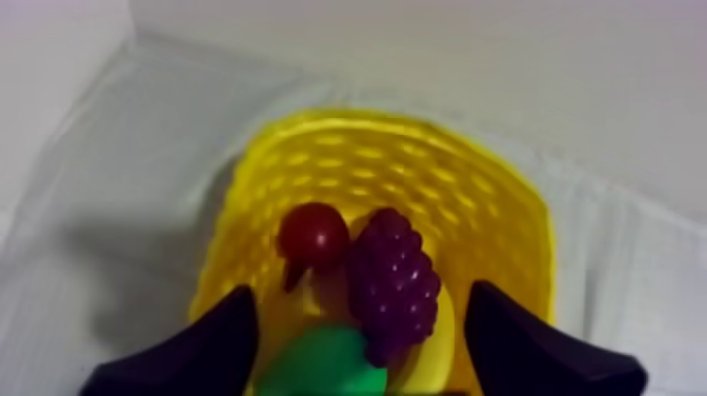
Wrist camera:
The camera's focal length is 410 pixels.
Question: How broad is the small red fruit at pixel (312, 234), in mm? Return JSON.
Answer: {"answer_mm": 53}

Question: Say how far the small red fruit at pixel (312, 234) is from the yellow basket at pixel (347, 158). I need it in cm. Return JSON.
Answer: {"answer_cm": 6}

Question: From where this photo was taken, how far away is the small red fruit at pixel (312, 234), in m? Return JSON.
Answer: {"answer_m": 0.29}

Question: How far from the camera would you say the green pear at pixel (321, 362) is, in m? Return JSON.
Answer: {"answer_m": 0.23}

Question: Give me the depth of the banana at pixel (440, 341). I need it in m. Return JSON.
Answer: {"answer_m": 0.28}

